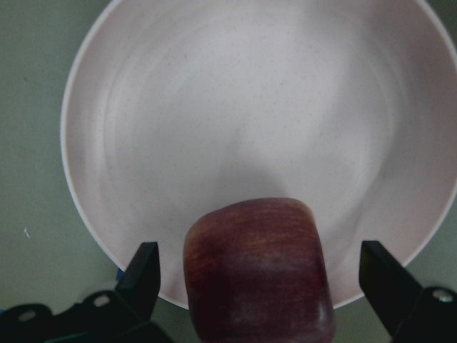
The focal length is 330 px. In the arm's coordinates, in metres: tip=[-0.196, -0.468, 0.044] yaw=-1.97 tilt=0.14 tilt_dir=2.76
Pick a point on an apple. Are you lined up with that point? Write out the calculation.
Apple: at (258, 285)
Spot straight below the gripper: (258, 251)
Offset right in the picture ≈ -0.002 m
Offset up in the picture ≈ 0.004 m
Picture right, in the arm's axes = (cos(yaw), sin(yaw)) = (cos(-1.97), sin(-1.97)) = (-0.389, -0.921)
Picture up, in the arm's axes = (-sin(yaw), cos(yaw)) = (0.921, -0.389)
Move = offset right · picture right + offset up · picture up = -0.002 · (-0.389, -0.921) + 0.004 · (0.921, -0.389) = (0.004, 0.000) m
Goal = tip + move = (-0.196, -0.468) + (0.004, 0.000) = (-0.192, -0.468) m
Distance to move = √(0.004² + 0.000²) = 0.004 m
Lined up (within 0.02 m)? 0.004 < 0.02, so yes
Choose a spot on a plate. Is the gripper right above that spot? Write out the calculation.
Plate: at (205, 105)
Spot straight below the gripper: (258, 251)
Offset right in the picture ≈ -0.026 m
Offset up in the picture ≈ 0.064 m
Picture right, in the arm's axes = (cos(yaw), sin(yaw)) = (cos(-1.97), sin(-1.97)) = (-0.389, -0.921)
Picture up, in the arm's axes = (-sin(yaw), cos(yaw)) = (0.921, -0.389)
Move = offset right · picture right + offset up · picture up = -0.026 · (-0.389, -0.921) + 0.064 · (0.921, -0.389) = (0.069, -0.001) m
Goal = tip + move = (-0.196, -0.468) + (0.069, -0.001) = (-0.127, -0.469) m
Distance to move = √(0.069² + (-0.001)²) = 0.069 m
Lined up (within 0.02 m)? 0.069 ≥ 0.02, so no
